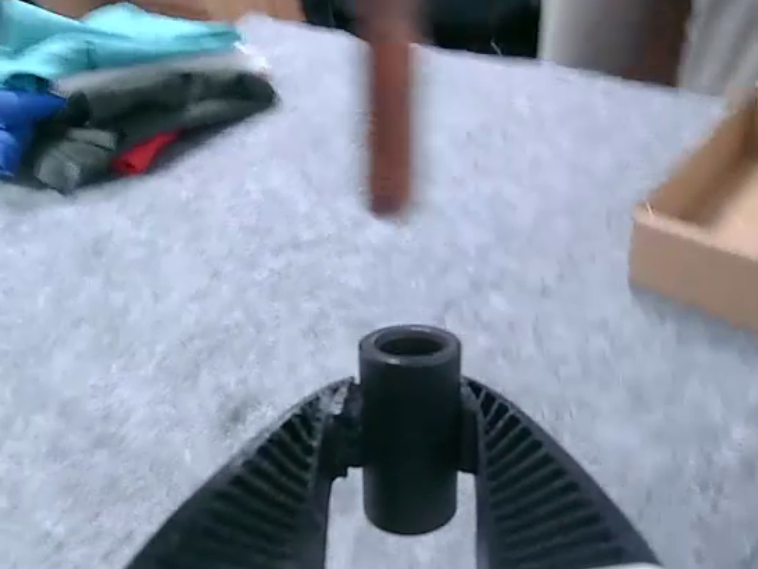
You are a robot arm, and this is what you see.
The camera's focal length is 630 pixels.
How far is the black cylindrical sleeve from me, looking through this camera? (Unit: inches) Roughly is fine. ~4 in.
In this image, is the black cylindrical sleeve narrower than 1.3 in? Yes.
